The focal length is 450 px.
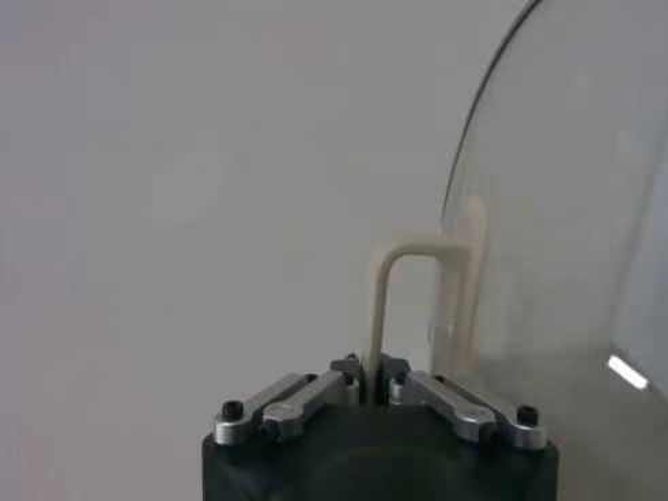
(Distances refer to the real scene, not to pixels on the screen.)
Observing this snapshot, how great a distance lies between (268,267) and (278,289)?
0.110 ft

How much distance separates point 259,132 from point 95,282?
12.80 inches

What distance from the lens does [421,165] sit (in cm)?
52.6

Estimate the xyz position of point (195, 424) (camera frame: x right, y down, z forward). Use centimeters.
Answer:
(-22.0, 27.5, 71.5)

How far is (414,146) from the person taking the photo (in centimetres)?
51.9

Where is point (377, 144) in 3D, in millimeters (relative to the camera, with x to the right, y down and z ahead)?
(51, -123, 523)

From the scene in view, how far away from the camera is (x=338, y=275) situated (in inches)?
23.33

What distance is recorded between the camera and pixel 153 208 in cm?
58.7

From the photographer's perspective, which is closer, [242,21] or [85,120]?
[242,21]

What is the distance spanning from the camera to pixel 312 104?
0.515m

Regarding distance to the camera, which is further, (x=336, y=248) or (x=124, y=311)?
(x=124, y=311)

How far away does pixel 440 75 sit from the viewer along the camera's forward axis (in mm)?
488

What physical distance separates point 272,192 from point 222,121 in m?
0.101

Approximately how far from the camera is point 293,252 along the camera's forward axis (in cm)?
58.7

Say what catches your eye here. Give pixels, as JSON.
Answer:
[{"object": "cover", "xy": [593, 177]}]

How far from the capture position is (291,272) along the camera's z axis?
598 mm

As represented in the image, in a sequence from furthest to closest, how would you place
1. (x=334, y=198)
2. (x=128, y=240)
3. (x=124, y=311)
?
(x=124, y=311), (x=128, y=240), (x=334, y=198)

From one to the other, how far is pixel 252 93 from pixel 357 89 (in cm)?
12.0
